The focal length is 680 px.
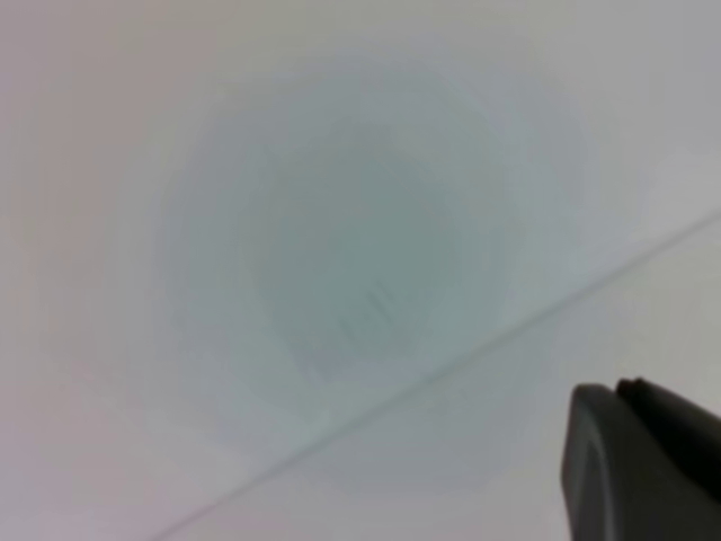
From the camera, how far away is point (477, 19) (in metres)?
0.50

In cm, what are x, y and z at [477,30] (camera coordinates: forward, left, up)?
(50.2, -9.4, 18.9)

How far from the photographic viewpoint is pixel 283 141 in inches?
20.38

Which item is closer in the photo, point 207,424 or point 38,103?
point 38,103

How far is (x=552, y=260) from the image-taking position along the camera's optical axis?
0.60 metres

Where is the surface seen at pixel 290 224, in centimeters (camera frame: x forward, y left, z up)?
(55.1, 4.6, 5.3)

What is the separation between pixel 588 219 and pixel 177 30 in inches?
14.27

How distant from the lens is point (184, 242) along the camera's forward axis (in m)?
0.55

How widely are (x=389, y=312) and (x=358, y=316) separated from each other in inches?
1.07

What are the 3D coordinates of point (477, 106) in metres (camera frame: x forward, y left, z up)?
(0.529, -0.099, 0.142)

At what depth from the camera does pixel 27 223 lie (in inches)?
20.47

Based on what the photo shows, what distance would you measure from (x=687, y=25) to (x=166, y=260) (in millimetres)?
442

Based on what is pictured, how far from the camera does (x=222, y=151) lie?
515mm

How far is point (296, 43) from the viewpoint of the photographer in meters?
0.49

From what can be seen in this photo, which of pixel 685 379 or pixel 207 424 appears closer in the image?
pixel 685 379

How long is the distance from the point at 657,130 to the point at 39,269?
50.5cm

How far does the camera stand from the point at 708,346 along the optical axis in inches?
19.34

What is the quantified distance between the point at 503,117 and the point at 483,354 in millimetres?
219

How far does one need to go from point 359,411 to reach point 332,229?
190 mm

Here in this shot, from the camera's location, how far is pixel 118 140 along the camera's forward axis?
0.50 m
